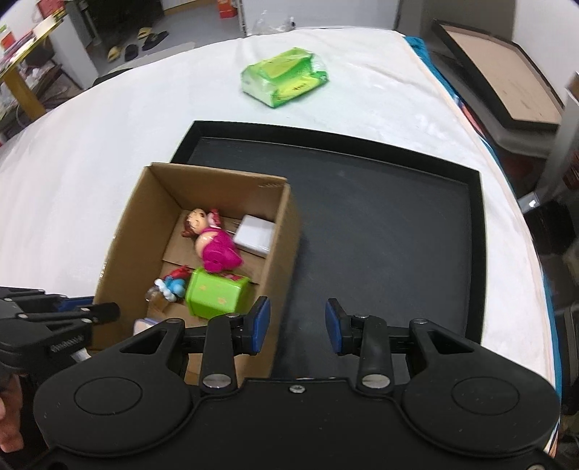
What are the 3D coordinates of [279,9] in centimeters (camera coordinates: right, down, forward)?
(-9.9, -125.4, 106.9)

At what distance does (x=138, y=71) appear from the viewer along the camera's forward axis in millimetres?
513

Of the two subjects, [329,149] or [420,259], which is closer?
[420,259]

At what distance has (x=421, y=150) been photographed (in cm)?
37.0

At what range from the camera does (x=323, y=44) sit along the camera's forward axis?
1.637ft

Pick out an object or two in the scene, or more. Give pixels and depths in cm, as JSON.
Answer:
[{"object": "black tray", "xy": [380, 224], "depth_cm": 31.9}]

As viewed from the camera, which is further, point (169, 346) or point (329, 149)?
point (329, 149)

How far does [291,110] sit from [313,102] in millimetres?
43

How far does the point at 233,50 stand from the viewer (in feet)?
1.661

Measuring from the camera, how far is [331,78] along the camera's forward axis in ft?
1.458

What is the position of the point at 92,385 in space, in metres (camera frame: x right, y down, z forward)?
(-0.049, 0.035, 0.044)

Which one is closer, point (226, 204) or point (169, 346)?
point (169, 346)

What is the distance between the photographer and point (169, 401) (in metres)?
0.046

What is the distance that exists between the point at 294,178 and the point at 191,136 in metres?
0.167

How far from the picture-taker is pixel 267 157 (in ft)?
1.176

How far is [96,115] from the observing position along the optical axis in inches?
17.74

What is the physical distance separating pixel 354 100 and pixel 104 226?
0.455 metres

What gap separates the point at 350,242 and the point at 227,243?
0.460 ft
